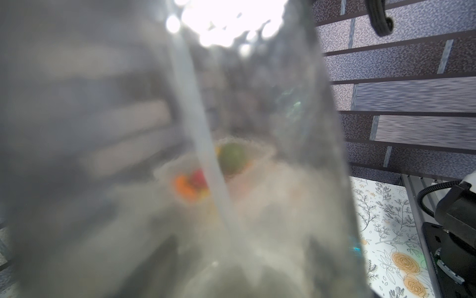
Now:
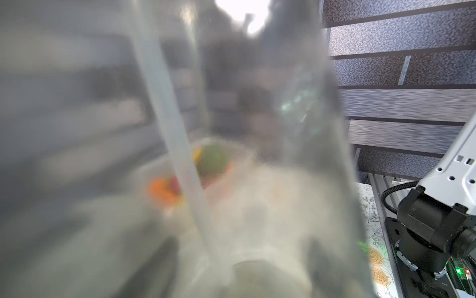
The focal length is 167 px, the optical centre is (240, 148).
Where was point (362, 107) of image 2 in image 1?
[393, 100]
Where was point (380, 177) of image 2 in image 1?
[417, 179]
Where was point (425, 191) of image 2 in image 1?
[471, 189]
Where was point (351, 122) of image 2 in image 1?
[380, 118]
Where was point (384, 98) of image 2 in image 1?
[420, 90]
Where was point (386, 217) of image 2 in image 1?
[424, 223]
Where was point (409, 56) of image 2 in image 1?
[451, 41]
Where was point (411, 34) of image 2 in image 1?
[453, 15]
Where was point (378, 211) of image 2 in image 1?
[414, 216]
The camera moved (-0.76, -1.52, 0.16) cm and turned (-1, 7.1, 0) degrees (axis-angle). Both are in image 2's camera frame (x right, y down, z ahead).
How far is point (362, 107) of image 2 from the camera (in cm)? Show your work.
Match in image 1: (393, 100)
Lens distortion: small
Corrected for the turn = (393, 100) rotated by (1, -7.1, 0) degrees = (359, 102)
Shift in y = 102 - 107 = -5 px, too small to triangulate
Depth by eye ≈ 54.3 cm
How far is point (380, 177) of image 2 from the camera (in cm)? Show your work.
Match in image 1: (417, 179)
Lens distortion: small
Corrected for the turn = (417, 179) rotated by (1, -7.1, 0) degrees = (378, 173)
Shift in y = 173 - 177 = -4 px, too small to triangulate
Depth by eye ≈ 57.6 cm
